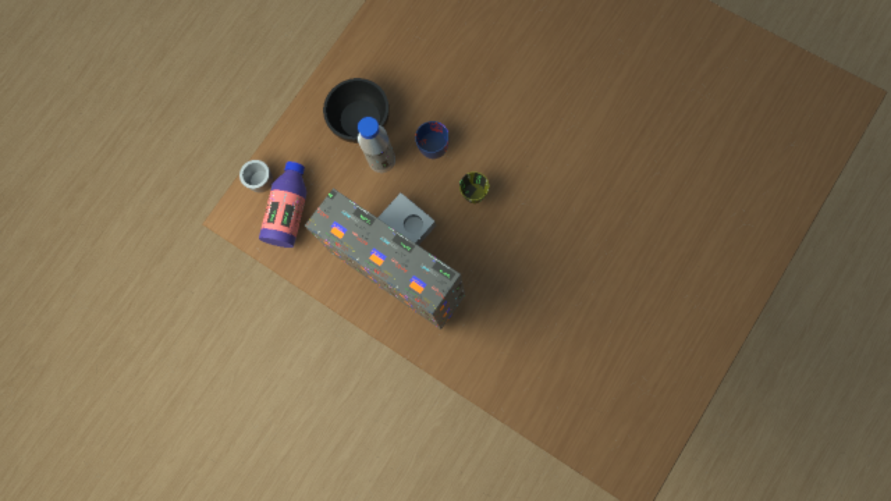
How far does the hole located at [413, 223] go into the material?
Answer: 15 millimeters.
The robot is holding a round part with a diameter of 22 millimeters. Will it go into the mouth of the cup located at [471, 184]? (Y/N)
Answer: Y.
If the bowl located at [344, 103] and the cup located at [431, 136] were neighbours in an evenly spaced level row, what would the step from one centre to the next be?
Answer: 131 millimeters.
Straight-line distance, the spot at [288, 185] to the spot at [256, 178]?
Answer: 91 millimeters.
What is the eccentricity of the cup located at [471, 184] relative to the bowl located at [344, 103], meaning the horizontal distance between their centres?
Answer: 231 millimeters.
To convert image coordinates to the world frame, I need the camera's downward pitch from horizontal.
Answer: 76°.
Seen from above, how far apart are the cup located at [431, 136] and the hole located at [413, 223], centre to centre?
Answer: 144 millimeters.
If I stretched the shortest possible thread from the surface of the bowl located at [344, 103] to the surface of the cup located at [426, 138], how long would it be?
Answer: 52 millimeters.
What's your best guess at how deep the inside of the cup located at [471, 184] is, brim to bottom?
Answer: 36 millimeters.
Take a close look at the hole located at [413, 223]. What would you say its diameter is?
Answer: 31 millimeters.
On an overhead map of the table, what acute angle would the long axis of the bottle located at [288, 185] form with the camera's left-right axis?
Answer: 79°.
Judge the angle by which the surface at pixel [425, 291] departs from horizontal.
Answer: 0°.
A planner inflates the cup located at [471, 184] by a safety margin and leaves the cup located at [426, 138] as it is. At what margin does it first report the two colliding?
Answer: 58 millimeters.
